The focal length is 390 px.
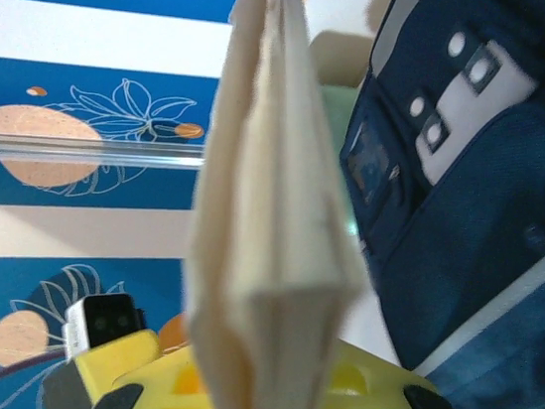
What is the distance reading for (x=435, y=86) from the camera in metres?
0.317

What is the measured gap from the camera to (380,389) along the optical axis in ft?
0.207

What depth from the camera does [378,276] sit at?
0.414 meters

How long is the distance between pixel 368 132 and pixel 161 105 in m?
0.445

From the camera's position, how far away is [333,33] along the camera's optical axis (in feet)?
1.846

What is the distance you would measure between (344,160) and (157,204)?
19.43 inches

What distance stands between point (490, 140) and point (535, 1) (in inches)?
3.32

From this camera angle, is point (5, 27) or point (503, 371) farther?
point (5, 27)

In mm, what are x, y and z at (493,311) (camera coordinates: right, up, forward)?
(139, -67, 244)

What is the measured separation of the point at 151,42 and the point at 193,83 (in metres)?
0.112

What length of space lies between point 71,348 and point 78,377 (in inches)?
3.91

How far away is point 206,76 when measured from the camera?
651 mm

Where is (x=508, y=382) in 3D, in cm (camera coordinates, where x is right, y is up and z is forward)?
(14.2, -10.7, 23.4)

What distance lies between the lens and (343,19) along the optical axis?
536 mm

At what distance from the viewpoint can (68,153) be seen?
824mm

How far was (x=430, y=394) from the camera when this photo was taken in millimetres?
62

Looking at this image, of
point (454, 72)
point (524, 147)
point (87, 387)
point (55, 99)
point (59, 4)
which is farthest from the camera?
point (55, 99)

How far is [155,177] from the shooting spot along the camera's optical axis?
87.1cm

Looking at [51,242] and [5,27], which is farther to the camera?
[51,242]

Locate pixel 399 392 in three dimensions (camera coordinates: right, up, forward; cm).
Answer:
(2.0, -3.0, 6.2)

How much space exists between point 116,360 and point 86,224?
699 mm

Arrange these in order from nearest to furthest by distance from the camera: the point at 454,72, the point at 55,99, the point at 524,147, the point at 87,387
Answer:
the point at 87,387 → the point at 524,147 → the point at 454,72 → the point at 55,99

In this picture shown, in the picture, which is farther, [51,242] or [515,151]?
[51,242]
